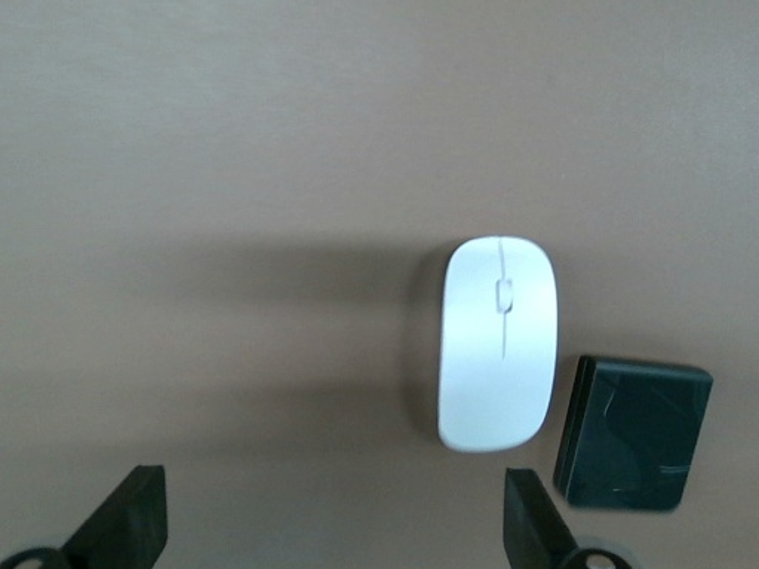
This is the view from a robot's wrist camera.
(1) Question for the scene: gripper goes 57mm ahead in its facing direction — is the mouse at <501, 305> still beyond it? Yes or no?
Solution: yes
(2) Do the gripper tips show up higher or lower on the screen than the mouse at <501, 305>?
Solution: In the camera image, the gripper tips appear lower than the mouse at <501, 305>.
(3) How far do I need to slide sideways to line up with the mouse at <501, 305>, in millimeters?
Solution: It's 73mm right.
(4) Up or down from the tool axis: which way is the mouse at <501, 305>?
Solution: Move the gripper up.
